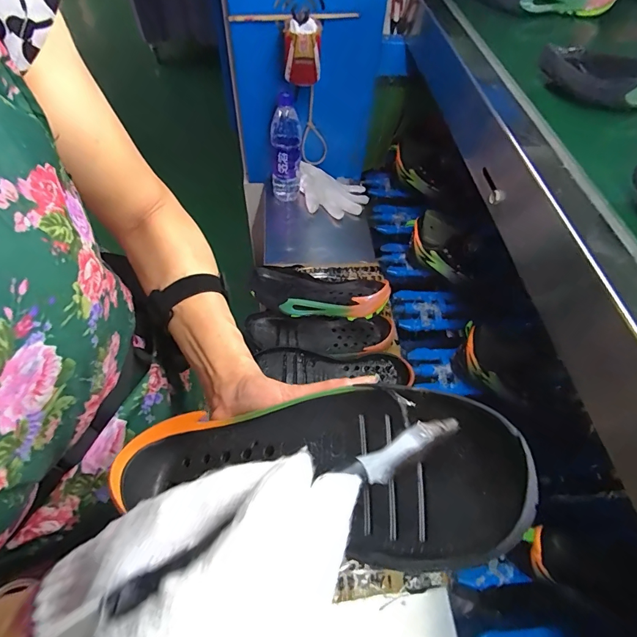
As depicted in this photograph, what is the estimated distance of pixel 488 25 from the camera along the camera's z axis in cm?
66.7

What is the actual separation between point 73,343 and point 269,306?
460 millimetres

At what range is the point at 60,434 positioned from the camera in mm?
242

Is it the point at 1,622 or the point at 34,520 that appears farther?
the point at 34,520

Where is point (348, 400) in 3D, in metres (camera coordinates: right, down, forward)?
(0.020, 0.053, 0.252)

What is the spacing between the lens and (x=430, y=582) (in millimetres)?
500

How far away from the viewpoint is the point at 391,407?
238 mm

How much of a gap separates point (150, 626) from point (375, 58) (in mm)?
907

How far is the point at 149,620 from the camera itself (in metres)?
0.133

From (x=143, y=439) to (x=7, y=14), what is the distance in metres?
0.244

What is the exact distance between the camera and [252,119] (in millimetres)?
837

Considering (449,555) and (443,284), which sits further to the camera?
(443,284)

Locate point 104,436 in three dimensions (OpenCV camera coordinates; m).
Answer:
(-0.169, 0.093, 0.307)

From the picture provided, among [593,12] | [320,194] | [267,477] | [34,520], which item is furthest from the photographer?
[320,194]

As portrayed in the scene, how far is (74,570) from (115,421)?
14.5 cm

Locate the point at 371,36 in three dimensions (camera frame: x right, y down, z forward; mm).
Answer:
(103, -543, 749)

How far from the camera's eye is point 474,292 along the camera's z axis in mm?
776

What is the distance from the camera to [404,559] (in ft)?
0.616

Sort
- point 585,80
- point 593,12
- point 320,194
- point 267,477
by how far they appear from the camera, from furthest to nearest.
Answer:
point 320,194 → point 593,12 → point 585,80 → point 267,477

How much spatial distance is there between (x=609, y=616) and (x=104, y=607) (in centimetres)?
59.5

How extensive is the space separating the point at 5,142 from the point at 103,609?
7.99 inches

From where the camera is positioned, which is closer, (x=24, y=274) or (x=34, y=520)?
(x=24, y=274)

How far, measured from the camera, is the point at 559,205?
34.3cm
